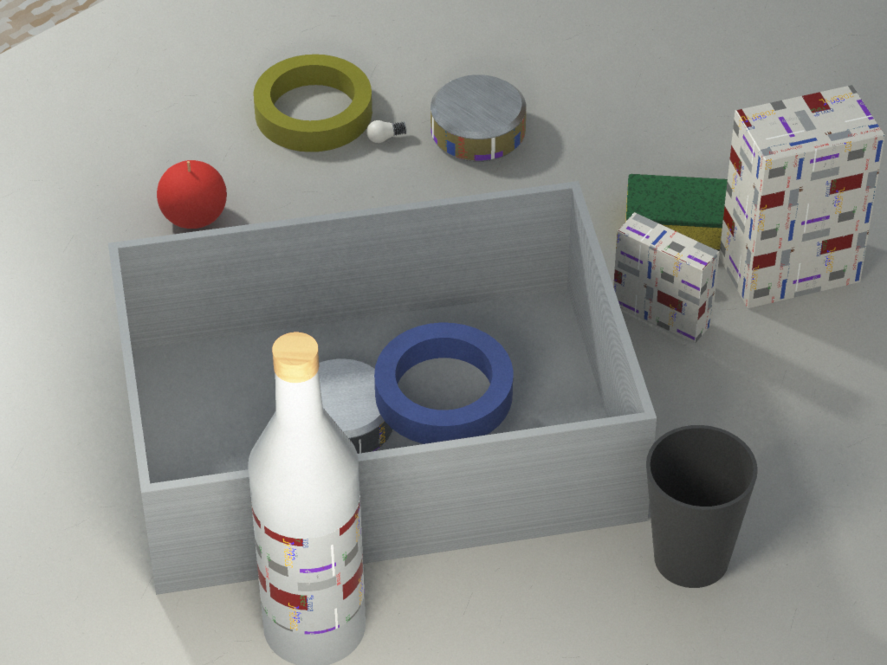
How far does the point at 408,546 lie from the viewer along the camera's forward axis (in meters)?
1.86

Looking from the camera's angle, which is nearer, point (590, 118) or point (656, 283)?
point (656, 283)

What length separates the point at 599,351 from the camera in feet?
6.42

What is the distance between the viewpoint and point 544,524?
1875 mm

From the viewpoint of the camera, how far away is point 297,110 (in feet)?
7.30

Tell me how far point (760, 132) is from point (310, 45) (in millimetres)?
515

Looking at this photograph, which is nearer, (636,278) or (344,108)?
(636,278)

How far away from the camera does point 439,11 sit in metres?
2.32

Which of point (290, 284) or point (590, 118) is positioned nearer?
point (290, 284)

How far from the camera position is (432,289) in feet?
6.67

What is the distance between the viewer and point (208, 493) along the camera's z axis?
1776 mm

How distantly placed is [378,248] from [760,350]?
32.5cm

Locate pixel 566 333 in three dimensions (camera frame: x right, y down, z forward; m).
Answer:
(0.102, 0.001, 2.029)

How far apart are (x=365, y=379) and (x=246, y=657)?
0.26 meters

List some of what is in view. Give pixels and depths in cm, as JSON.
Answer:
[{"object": "bottle", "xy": [307, 518], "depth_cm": 167.8}, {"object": "sponge", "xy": [680, 204], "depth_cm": 209.2}]

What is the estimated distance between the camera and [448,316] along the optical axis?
2.04 metres

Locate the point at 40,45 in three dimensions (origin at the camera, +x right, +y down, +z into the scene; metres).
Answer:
(-0.376, -0.268, 2.290)

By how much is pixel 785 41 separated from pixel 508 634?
0.73 m
